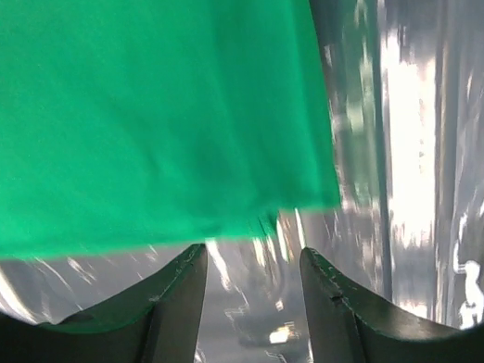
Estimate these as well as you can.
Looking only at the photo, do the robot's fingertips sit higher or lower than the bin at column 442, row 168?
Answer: Lower
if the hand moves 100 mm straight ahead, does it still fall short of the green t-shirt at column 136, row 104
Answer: No
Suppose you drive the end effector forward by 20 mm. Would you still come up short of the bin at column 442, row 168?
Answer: Yes
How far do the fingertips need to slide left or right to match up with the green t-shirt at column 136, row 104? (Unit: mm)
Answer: 50 to the left
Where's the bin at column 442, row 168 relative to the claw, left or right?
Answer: right
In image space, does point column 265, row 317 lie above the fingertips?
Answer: No
